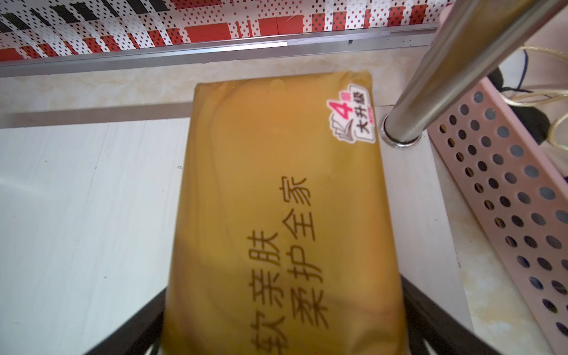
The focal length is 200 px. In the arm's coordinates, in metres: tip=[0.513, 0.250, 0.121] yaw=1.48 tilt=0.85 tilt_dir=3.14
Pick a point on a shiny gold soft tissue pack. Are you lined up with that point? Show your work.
Shiny gold soft tissue pack: pixel (277, 200)
Spot straight below the gripper: (286, 288)
Offset right in the image ≈ 0.000 m
Offset up in the image ≈ 0.029 m
Image right, in the arm's axes = (cos(yaw), sin(yaw)) = (cos(1.48), sin(1.48)) = (0.091, 0.996)
Image up, in the arm's axes = (-sin(yaw), cos(yaw)) = (-0.996, 0.091)
Move = offset right × image right + offset up × image up = 0.000 × (0.091, 0.996) + 0.029 × (-0.996, 0.091) = (-0.029, 0.003) m
New position = tip + move = (0.513, 0.250) + (-0.029, 0.003) = (0.484, 0.253) m
Length of the move = √((-0.029)² + 0.003²) = 0.029 m
Lined up (within 0.02 m)? 0.029 ≥ 0.02, so no
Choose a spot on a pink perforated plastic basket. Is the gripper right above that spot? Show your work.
Pink perforated plastic basket: pixel (497, 190)
Spot straight below the gripper: (286, 288)
Offset right in the image ≈ 0.165 m
Offset up in the image ≈ 0.062 m
Image right, in the arm's axes = (cos(yaw), sin(yaw)) = (cos(1.48), sin(1.48)) = (0.091, 0.996)
Image up, in the arm's axes = (-sin(yaw), cos(yaw)) = (-0.996, 0.091)
Move = offset right × image right + offset up × image up = 0.165 × (0.091, 0.996) + 0.062 × (-0.996, 0.091) = (-0.047, 0.170) m
New position = tip + move = (0.513, 0.250) + (-0.047, 0.170) = (0.466, 0.420) m
Length of the move = √((-0.047)² + 0.170²) = 0.176 m
Lined up (within 0.02 m)? 0.176 ≥ 0.02, so no
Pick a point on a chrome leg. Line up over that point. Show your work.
Chrome leg: pixel (445, 67)
Spot straight below the gripper: (286, 288)
Offset right in the image ≈ 0.077 m
Offset up in the image ≈ 0.090 m
Image right, in the arm's axes = (cos(yaw), sin(yaw)) = (cos(1.48), sin(1.48)) = (0.091, 0.996)
Image up, in the arm's axes = (-sin(yaw), cos(yaw)) = (-0.996, 0.091)
Move = offset right × image right + offset up × image up = 0.077 × (0.091, 0.996) + 0.090 × (-0.996, 0.091) = (-0.083, 0.085) m
New position = tip + move = (0.513, 0.250) + (-0.083, 0.085) = (0.430, 0.335) m
Length of the move = √((-0.083)² + 0.085²) = 0.119 m
Lined up before moving (within 0.02 m)? 0.119 ≥ 0.02, so no
